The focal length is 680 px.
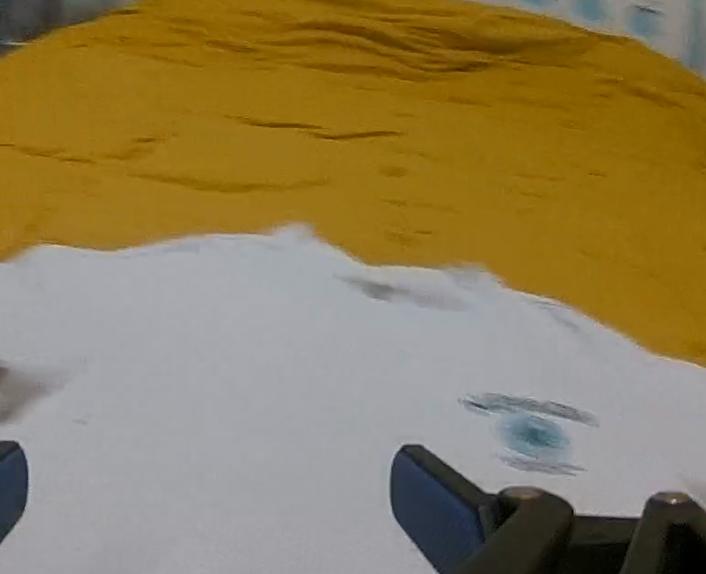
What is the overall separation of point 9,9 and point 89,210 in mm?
1573

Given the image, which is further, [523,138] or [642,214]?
[523,138]

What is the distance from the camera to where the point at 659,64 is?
1622 millimetres

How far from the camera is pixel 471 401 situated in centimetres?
47.7

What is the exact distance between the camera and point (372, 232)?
727 mm

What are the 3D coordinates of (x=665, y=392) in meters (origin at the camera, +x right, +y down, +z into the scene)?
(0.269, 0.087, 0.529)

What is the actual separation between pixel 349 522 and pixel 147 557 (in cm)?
11.1

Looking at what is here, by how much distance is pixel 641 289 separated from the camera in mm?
723

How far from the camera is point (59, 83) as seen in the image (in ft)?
3.462

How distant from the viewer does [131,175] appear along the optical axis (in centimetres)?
76.9

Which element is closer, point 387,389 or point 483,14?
point 387,389

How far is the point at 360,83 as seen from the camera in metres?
1.432

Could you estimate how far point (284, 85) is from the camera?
4.341ft

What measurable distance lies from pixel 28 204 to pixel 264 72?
33.73 inches

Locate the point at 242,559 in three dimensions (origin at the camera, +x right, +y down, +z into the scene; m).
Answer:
(-0.051, 0.137, 0.318)

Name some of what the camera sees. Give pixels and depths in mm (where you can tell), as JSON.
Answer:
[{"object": "collar", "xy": [412, 282], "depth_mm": 631}, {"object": "sweatshirt", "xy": [239, 389]}, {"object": "mustard bedspread", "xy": [402, 113], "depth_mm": 1278}]

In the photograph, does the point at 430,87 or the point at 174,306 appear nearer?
the point at 174,306

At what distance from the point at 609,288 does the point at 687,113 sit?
1042mm
